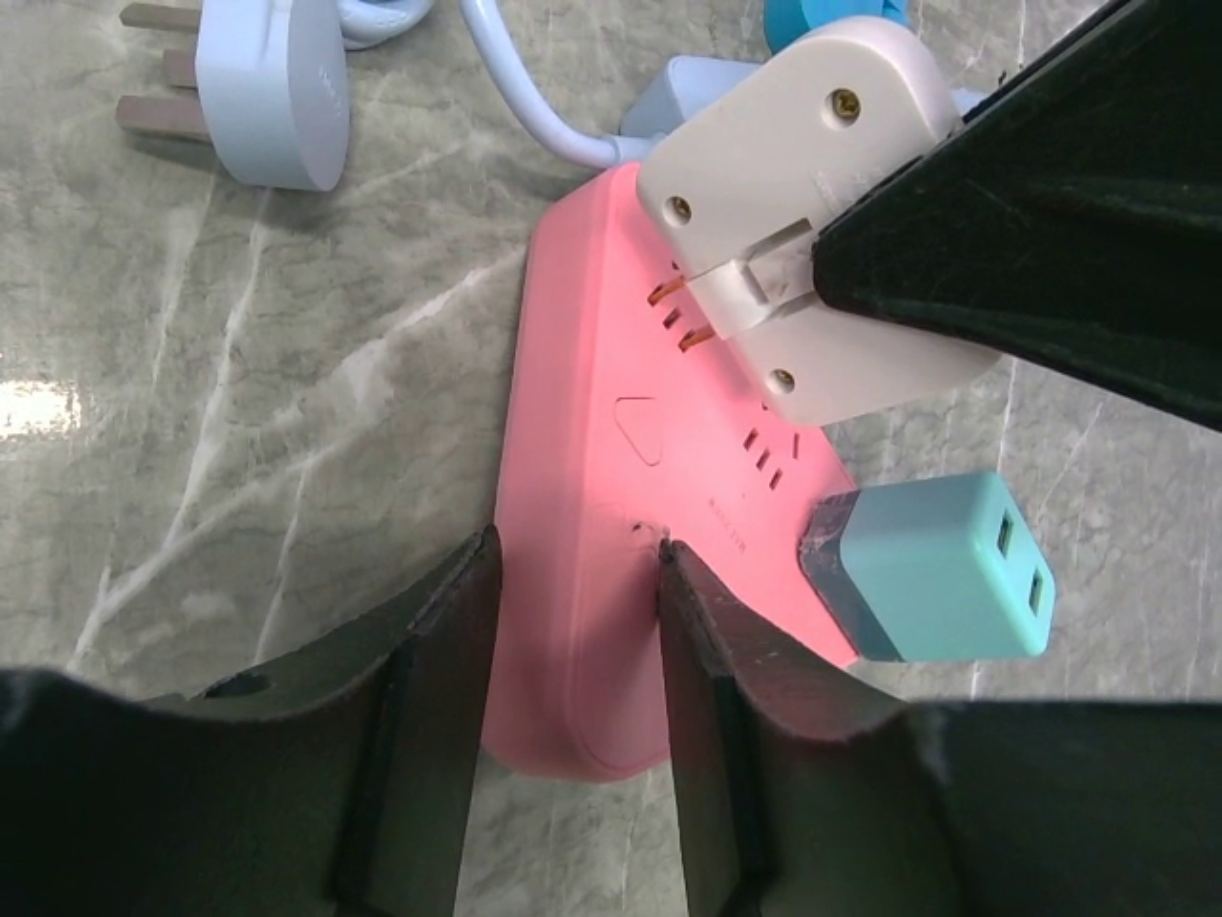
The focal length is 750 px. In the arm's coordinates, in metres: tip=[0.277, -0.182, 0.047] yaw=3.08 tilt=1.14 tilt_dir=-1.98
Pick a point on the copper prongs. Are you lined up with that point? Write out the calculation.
Copper prongs: at (667, 291)
Where the gripper would land if it went straight down: (578, 552)
Gap right in the picture ≈ 0.020 m
Gap up in the picture ≈ 0.058 m
Picture right, in the arm's axes = (cos(yaw), sin(yaw)) = (cos(3.08), sin(3.08)) = (-0.998, 0.062)
Picture up, in the arm's axes = (-sin(yaw), cos(yaw)) = (-0.062, -0.998)
Move = gap right × picture right + gap up × picture up = 0.020 × (-0.998, 0.062) + 0.058 × (-0.062, -0.998) = (-0.024, -0.057) m
New position = tip + move = (0.277, -0.182) + (-0.024, -0.057) = (0.253, -0.239) m
Length of the move = √((-0.024)² + (-0.057)²) = 0.062 m
Lined up (within 0.02 m)? 0.062 ≥ 0.02, so no
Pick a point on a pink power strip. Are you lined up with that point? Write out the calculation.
Pink power strip: at (573, 459)
Where the gripper would land if it went straight down: (578, 552)
Gap right in the picture ≈ -0.004 m
Gap up in the picture ≈ 0.018 m
Picture right, in the arm's axes = (cos(yaw), sin(yaw)) = (cos(3.08), sin(3.08)) = (-0.998, 0.062)
Picture up, in the arm's axes = (-sin(yaw), cos(yaw)) = (-0.062, -0.998)
Move = gap right × picture right + gap up × picture up = -0.004 × (-0.998, 0.062) + 0.018 × (-0.062, -0.998) = (0.003, -0.018) m
New position = tip + move = (0.277, -0.182) + (0.003, -0.018) = (0.280, -0.200) m
Length of the move = √(0.003² + (-0.018)²) = 0.018 m
Lined up (within 0.02 m)? 0.018 < 0.02, so yes
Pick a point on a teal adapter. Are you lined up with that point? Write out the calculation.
Teal adapter: at (936, 564)
Where the gripper would land if it went straight down: (578, 552)
Gap right in the picture ≈ 0.069 m
Gap up in the picture ≈ -0.001 m
Picture right, in the arm's axes = (cos(yaw), sin(yaw)) = (cos(3.08), sin(3.08)) = (-0.998, 0.062)
Picture up, in the arm's axes = (-sin(yaw), cos(yaw)) = (-0.062, -0.998)
Move = gap right × picture right + gap up × picture up = 0.069 × (-0.998, 0.062) + (-0.001) × (-0.062, -0.998) = (-0.069, 0.005) m
New position = tip + move = (0.277, -0.182) + (-0.069, 0.005) = (0.208, -0.177) m
Length of the move = √((-0.069)² + 0.005²) = 0.069 m
Lined up (within 0.02 m)? 0.069 ≥ 0.02, so no
